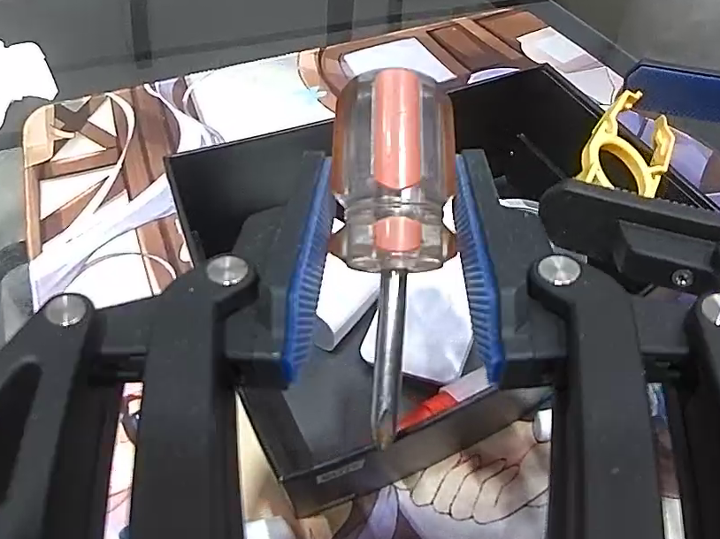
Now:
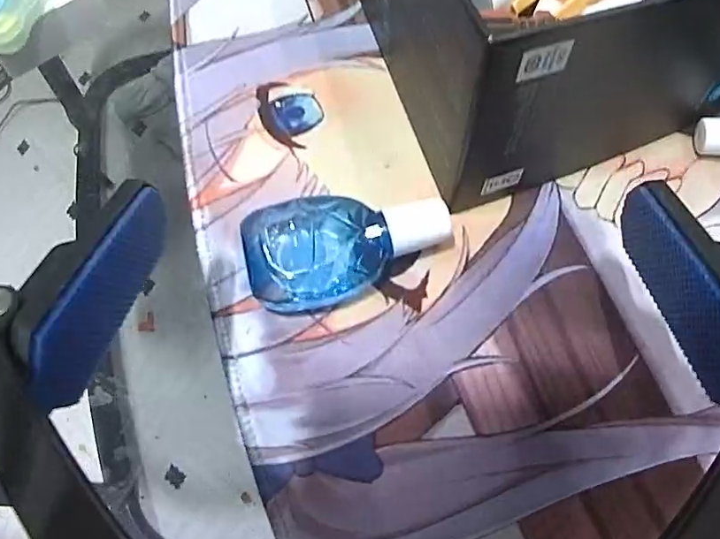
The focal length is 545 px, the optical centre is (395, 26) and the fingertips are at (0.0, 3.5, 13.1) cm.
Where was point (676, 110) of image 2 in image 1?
[514, 405]
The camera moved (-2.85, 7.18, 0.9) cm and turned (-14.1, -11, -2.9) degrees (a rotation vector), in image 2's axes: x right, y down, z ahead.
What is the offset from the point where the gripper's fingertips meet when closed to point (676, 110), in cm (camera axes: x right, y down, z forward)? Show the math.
Same point in image 1: (514, 405)
Lens distortion: too large to triangulate
Estimated depth: about 16.0 cm
Right of the camera: about 9.2 cm
Down from the camera: about 2.8 cm
Offset = (right, down, depth) - fingertips = (9.2, 2.8, 16.0) - (0.0, 3.5, 13.1) = (9.2, -0.7, 2.9) cm
Would closing now pinch that exact spot? no
